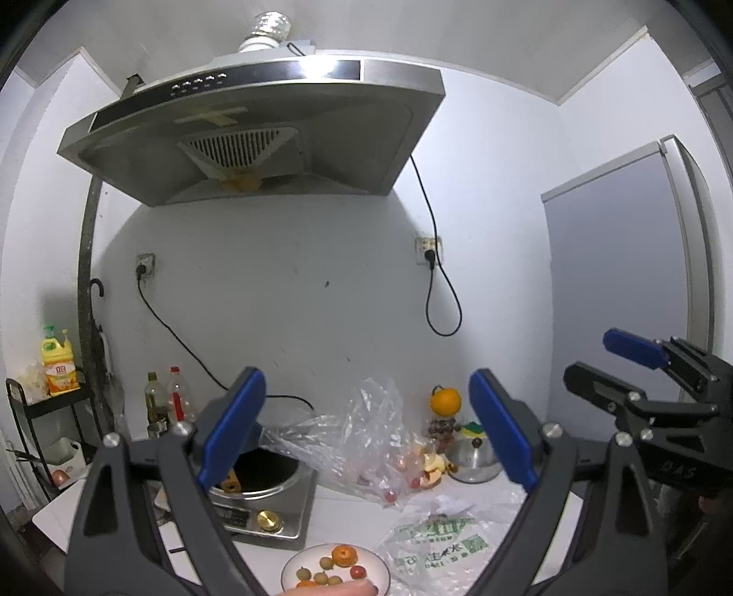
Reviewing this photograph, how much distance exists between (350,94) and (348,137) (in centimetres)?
18.1

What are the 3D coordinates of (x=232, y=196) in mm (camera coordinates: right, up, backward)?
(-444, 331, -826)

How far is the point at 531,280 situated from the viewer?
0.948 metres

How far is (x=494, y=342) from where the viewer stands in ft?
3.008

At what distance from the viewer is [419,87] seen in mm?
371

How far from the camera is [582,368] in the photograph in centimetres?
11.7

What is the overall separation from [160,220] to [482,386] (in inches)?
43.08

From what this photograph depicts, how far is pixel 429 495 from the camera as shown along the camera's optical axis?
54.1 cm

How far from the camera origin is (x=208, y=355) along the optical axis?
79.9 centimetres

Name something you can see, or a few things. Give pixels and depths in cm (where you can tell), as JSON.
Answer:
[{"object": "range hood", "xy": [257, 133], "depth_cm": 56.4}, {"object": "black wok", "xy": [266, 477], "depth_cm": 49.4}, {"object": "clear plastic bag", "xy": [367, 440]}, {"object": "orange", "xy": [445, 400], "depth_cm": 75.9}, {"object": "steel bowl", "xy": [472, 461], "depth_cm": 58.2}, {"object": "printed plastic bag", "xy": [440, 543]}]

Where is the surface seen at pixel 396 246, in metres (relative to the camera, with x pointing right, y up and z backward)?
(0.101, 0.158, -0.889)

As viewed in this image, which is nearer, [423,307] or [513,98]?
[423,307]

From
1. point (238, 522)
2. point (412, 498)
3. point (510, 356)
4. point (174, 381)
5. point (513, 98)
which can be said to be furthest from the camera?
point (513, 98)

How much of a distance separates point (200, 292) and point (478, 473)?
0.967 meters

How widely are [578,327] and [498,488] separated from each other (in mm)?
488

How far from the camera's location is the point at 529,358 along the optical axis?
93.4cm

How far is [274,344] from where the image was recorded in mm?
830

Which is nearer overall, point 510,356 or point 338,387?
point 338,387
